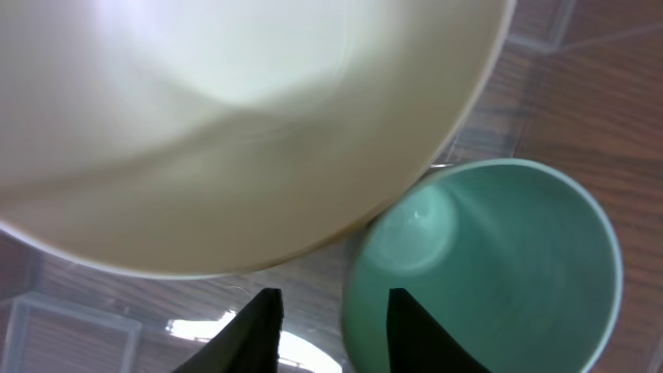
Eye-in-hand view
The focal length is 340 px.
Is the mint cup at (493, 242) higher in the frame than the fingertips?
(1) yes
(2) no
1

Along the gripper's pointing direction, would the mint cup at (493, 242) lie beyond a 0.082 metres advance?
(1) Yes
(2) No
2

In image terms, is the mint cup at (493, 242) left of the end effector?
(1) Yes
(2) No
2

